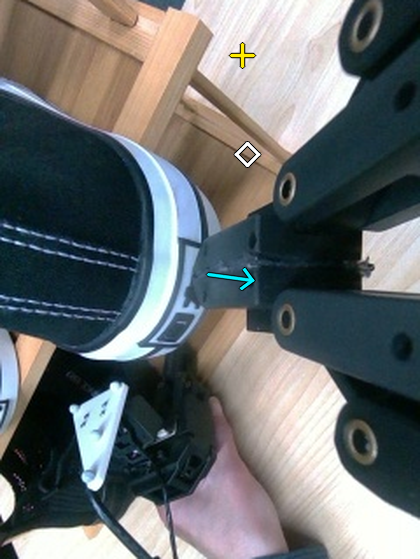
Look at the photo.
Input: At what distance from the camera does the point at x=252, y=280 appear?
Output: 83 millimetres
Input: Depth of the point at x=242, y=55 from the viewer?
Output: 377 millimetres
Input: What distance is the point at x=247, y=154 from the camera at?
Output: 351 millimetres
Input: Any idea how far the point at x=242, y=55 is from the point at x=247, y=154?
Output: 103 millimetres
